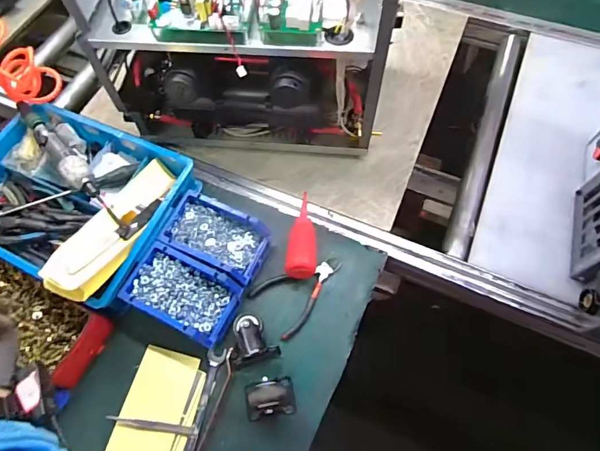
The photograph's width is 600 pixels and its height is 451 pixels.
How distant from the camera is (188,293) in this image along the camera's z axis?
0.655 m

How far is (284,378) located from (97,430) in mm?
273

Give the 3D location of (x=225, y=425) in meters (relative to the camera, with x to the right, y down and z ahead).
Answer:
(-0.108, 0.282, 0.625)

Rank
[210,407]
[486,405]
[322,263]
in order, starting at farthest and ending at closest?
[486,405] → [322,263] → [210,407]

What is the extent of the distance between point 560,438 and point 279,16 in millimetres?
1244

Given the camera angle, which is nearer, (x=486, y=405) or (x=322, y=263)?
(x=322, y=263)

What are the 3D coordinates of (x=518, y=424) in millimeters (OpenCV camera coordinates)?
(603, 546, 1252)

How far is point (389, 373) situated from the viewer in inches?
58.05

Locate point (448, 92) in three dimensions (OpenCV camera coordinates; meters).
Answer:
(0.662, -0.599, 1.870)

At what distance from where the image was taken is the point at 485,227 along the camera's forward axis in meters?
0.777

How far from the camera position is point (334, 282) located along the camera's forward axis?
2.326ft

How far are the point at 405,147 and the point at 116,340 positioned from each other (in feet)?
2.043

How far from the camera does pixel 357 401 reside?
1.476 meters

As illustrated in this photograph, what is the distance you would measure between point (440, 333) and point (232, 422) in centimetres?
95.7

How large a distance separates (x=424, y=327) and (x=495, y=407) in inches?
11.28

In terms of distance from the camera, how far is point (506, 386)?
1.277 m

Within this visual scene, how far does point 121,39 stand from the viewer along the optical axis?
64.8cm

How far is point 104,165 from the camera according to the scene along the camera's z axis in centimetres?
72.8

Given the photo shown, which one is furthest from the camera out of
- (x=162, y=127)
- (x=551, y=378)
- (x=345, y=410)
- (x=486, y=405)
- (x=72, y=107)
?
(x=345, y=410)

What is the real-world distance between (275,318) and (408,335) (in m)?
0.899

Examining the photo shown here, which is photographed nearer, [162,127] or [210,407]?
[210,407]

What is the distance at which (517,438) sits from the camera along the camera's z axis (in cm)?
125.0

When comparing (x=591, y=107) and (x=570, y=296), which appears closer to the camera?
(x=570, y=296)
